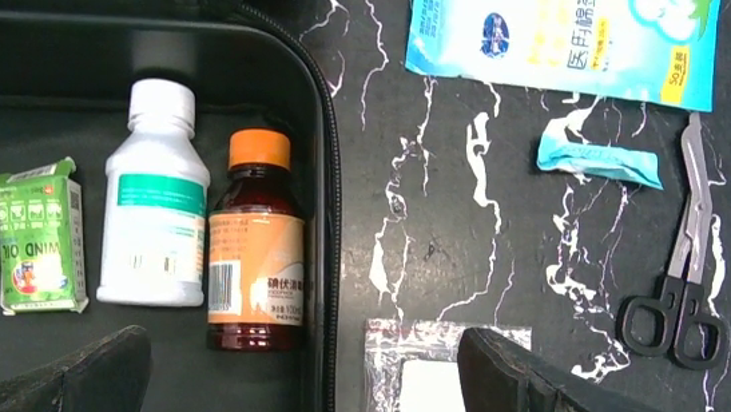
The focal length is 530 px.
The photo places the blue packet at 612,24 at a depth of two hundred eighty-five millimetres.
Projected onto the approach axis, the distance from the fingertips to the white bottle comes to ninety-four millimetres.
Measured left/right from the fingertips, the white bottle sits sixty-four millimetres left.
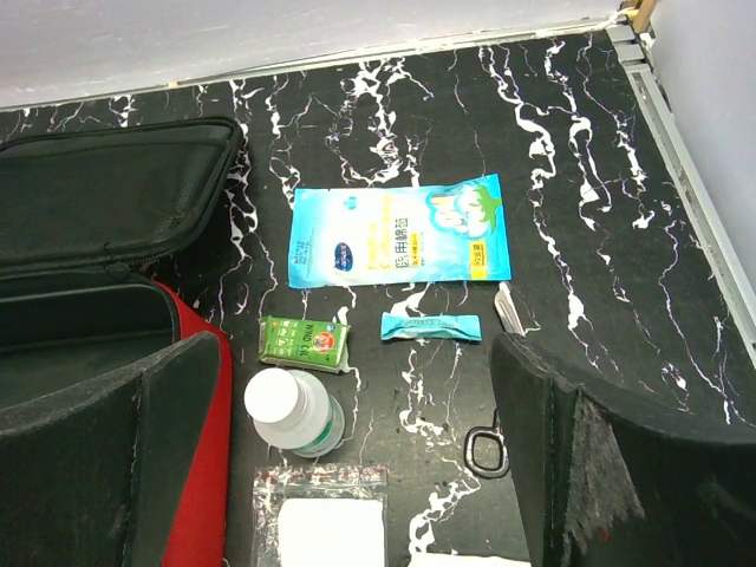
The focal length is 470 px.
The photo places the white-capped bottle at a depth of two hundred thirty-eight millimetres.
Projected onto the approach axis, the distance from the fingertips to the scissors at 491,431 comes to forty-two millimetres.
Measured left/right from the fingertips, the green sachet sits forty-six millimetres left.
